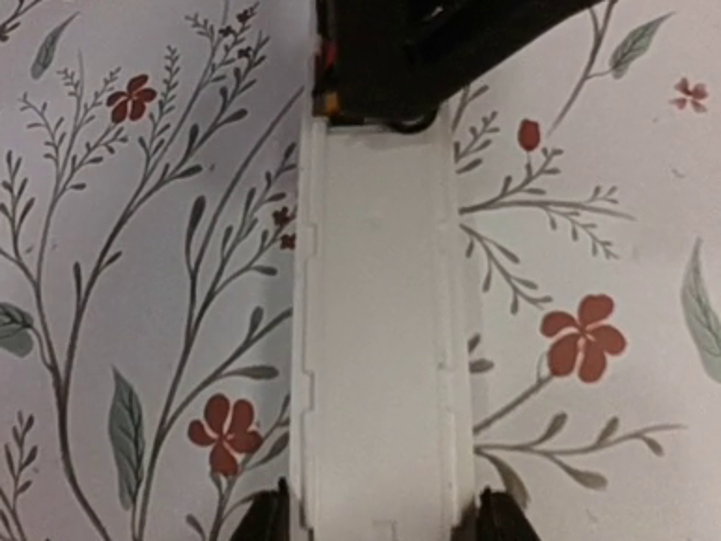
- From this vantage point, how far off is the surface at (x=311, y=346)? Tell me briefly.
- The depth of the surface at (x=311, y=346) is 4.0 in.
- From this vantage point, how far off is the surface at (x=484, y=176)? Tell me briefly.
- The depth of the surface at (x=484, y=176) is 5.4 in.
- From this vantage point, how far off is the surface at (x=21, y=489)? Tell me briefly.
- The depth of the surface at (x=21, y=489) is 4.8 in.
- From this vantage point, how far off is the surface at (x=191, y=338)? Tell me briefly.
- The depth of the surface at (x=191, y=338) is 5.1 in.
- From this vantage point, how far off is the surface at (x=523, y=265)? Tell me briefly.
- The depth of the surface at (x=523, y=265) is 5.1 in.
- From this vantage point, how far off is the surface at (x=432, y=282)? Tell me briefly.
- The depth of the surface at (x=432, y=282) is 4.2 in.
